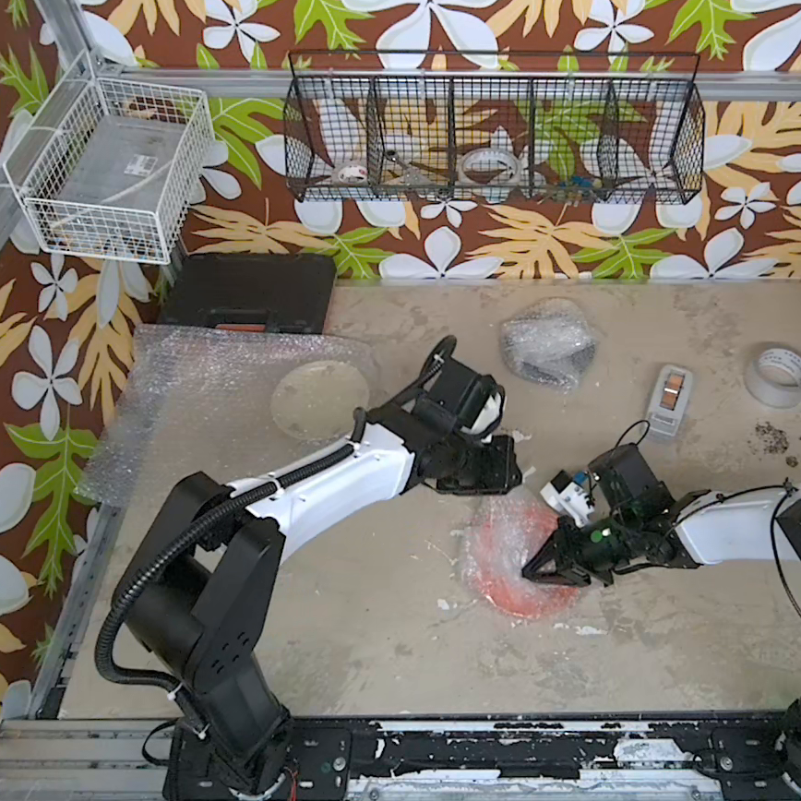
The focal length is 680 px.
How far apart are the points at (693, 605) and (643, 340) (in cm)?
43.7
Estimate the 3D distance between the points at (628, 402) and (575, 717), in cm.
46.0
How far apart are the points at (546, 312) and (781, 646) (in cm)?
58.8
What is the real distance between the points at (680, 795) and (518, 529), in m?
0.341
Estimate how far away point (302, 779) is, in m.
0.741
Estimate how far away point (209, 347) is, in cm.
108.6
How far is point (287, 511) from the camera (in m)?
0.500
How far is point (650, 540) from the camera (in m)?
0.728
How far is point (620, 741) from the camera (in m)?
0.775
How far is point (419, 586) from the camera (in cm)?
89.3
